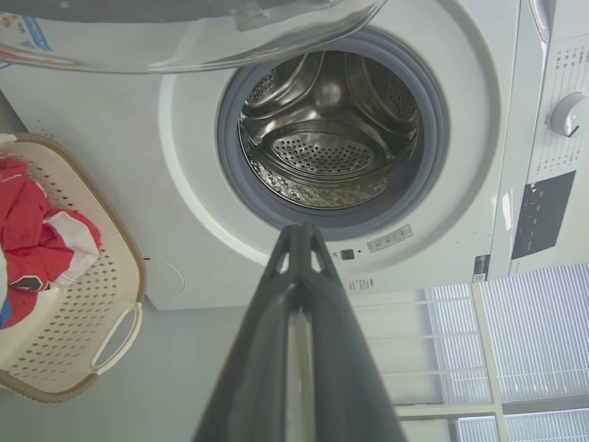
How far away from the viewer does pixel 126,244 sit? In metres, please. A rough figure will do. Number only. 0.50
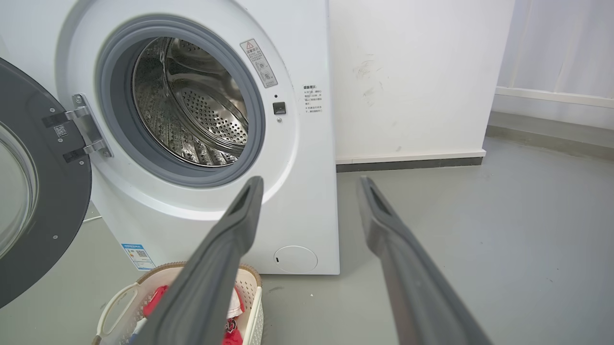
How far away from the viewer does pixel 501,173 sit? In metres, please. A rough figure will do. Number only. 1.01
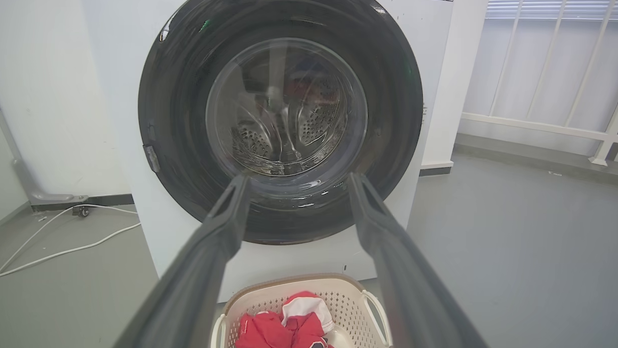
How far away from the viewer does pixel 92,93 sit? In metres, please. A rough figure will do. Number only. 0.83
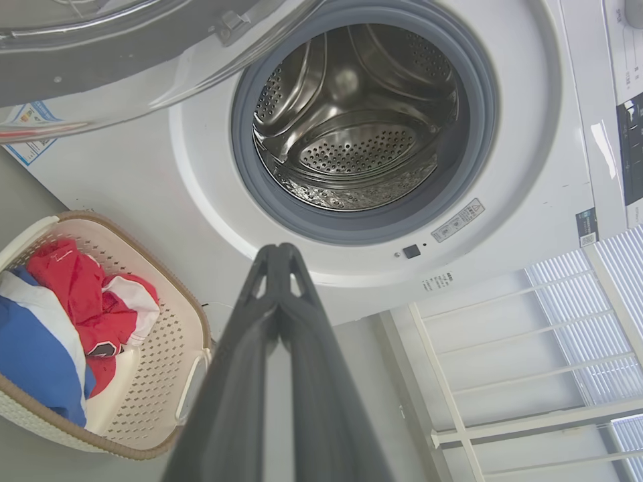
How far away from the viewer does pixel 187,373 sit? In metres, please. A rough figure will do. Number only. 0.49
